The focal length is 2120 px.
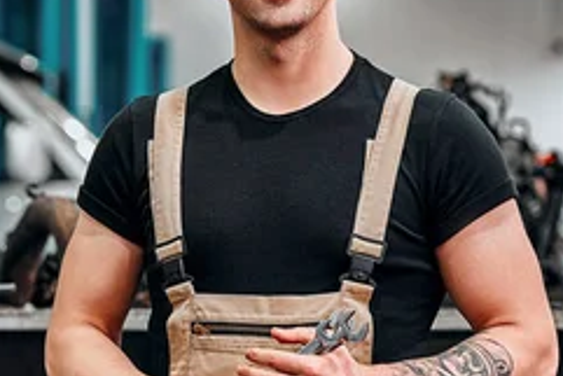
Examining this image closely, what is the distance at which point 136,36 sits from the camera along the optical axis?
14047 mm

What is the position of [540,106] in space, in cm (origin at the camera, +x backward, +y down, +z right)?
(-2033, -78, 249)

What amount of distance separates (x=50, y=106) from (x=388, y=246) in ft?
13.0

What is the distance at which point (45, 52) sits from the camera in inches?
408

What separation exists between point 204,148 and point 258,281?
166 millimetres

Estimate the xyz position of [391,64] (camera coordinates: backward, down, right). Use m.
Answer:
(-20.18, -1.18, 1.05)

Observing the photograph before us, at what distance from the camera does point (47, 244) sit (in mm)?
4172

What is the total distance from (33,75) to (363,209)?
432 cm

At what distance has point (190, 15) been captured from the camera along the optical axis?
19858 mm

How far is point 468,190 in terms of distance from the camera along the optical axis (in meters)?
2.40

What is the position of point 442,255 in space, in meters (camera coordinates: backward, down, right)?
(-2.42, 0.08, 0.18)

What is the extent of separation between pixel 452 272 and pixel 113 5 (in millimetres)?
11715

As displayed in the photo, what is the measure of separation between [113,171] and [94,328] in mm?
186

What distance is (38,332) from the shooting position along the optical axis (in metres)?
3.91

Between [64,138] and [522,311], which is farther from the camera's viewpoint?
[64,138]

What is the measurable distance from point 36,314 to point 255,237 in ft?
4.98

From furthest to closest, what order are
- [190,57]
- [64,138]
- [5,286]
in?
[190,57]
[64,138]
[5,286]

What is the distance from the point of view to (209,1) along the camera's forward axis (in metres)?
19.9

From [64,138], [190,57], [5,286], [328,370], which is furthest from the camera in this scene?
[190,57]

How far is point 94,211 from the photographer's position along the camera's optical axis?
2.50m

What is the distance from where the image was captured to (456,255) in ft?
7.90

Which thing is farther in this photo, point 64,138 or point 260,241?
point 64,138
